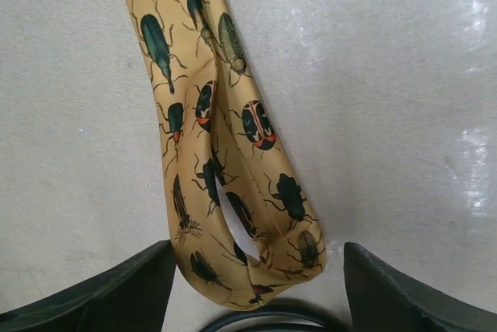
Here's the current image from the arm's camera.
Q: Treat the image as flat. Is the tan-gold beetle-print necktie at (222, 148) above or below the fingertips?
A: above
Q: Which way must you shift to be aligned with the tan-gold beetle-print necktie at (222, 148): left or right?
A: left
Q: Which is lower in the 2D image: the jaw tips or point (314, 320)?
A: point (314, 320)
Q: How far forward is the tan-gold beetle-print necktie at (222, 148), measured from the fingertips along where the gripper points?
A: ~3.8 centimeters
